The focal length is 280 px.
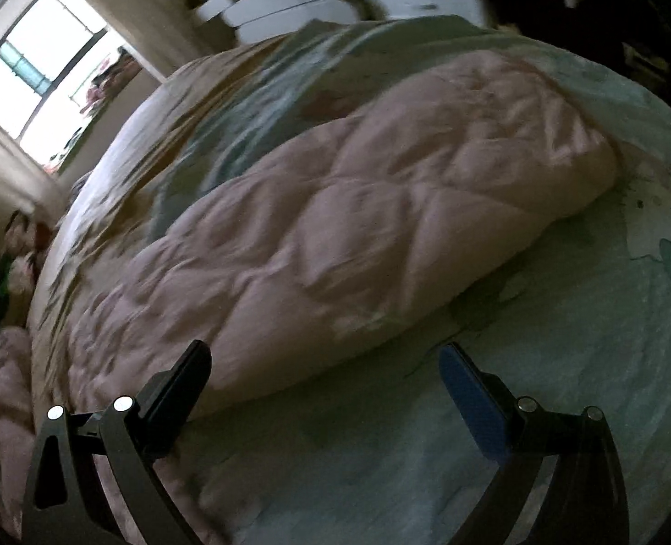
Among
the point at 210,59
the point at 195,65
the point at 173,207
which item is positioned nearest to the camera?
the point at 173,207

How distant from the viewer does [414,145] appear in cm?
14.3

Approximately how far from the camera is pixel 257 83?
324mm

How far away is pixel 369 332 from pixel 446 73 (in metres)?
0.189

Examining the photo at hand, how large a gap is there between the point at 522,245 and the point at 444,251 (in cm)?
4.3

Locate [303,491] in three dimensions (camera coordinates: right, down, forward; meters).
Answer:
(-0.016, 0.119, 0.117)

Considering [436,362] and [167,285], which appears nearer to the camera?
[436,362]

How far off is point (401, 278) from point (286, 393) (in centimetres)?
8.7

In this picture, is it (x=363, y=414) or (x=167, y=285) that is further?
(x=167, y=285)

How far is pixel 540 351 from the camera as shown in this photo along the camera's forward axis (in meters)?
0.102

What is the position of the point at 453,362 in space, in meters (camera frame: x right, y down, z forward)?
(0.044, 0.034, 0.094)

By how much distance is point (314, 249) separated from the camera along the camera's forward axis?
5.70 inches

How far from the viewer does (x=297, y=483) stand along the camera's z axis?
120 millimetres

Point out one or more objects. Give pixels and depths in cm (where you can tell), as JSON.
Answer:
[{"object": "pale green floral cover", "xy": [389, 439], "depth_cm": 11.3}, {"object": "window", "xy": [30, 62]}]

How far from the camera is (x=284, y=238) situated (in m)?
0.157

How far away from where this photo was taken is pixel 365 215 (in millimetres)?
141

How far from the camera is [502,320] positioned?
0.387 ft

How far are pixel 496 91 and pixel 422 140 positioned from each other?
72mm
